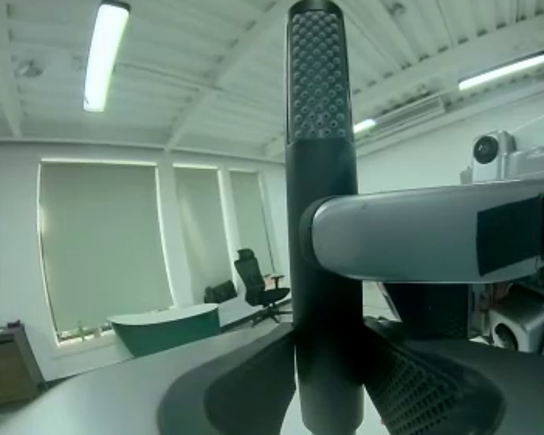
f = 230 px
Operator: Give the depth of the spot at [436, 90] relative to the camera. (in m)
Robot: 2.63 metres
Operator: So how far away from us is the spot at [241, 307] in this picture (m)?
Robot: 3.84 metres
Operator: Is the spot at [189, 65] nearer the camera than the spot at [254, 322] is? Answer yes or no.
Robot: Yes
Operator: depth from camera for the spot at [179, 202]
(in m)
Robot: 3.67 metres
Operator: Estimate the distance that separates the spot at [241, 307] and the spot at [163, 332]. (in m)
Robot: 1.59 metres
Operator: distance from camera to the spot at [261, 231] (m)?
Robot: 4.51 metres
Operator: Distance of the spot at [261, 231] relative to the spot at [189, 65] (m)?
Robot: 3.07 metres
